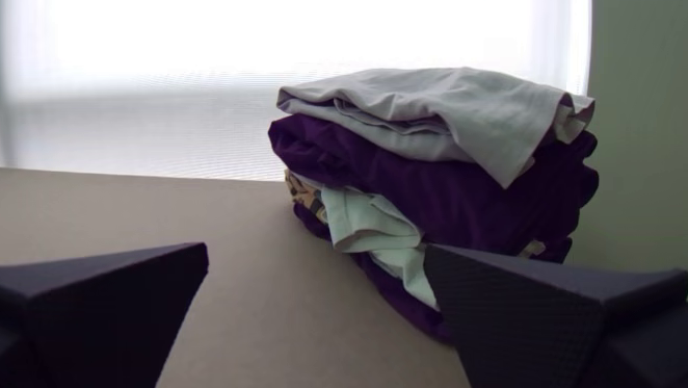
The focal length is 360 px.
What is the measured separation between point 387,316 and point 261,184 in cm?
33.4

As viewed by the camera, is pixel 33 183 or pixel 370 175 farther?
pixel 33 183

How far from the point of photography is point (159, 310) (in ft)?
0.243

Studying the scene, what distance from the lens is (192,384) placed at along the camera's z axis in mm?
204

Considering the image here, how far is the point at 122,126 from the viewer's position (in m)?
0.597

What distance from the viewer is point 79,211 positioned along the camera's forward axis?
16.06 inches

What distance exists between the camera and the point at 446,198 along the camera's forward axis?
26.0cm

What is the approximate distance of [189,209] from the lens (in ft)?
1.484

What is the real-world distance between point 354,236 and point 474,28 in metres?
0.498

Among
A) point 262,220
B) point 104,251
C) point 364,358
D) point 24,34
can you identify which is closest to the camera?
point 364,358

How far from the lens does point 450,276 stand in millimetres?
96

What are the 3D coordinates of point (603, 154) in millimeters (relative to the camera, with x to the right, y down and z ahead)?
(600, -75, 661)

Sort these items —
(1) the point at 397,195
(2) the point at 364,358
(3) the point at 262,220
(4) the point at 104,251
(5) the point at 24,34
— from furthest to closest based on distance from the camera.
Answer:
1. (5) the point at 24,34
2. (3) the point at 262,220
3. (4) the point at 104,251
4. (1) the point at 397,195
5. (2) the point at 364,358

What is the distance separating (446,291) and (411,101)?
198 mm

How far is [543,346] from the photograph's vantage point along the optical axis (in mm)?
55

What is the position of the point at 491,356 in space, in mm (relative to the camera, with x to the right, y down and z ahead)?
(35, 39, 73)

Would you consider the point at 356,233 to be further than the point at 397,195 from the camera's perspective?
Yes

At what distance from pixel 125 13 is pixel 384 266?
24.71 inches

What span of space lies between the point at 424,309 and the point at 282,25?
50.9cm

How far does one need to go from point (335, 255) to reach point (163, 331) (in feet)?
0.997

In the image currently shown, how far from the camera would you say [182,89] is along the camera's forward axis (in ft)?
1.918

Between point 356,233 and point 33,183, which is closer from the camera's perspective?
point 356,233

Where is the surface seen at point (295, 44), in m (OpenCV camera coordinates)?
(-0.082, -0.259, 0.578)
